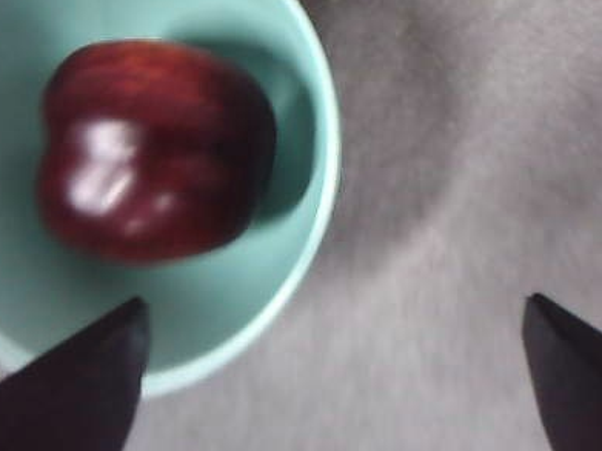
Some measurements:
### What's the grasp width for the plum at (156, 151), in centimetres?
5.9 cm.

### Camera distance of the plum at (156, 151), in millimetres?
172 mm.

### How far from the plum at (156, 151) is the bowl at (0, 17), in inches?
2.6 in.

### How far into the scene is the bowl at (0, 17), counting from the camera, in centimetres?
19.6 cm.

